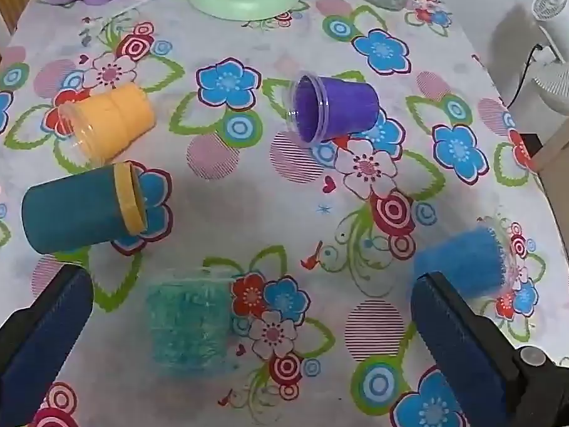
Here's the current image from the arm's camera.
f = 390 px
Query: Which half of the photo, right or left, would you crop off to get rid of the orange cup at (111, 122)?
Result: Left.
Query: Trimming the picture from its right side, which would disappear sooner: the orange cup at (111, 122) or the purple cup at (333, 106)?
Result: The purple cup.
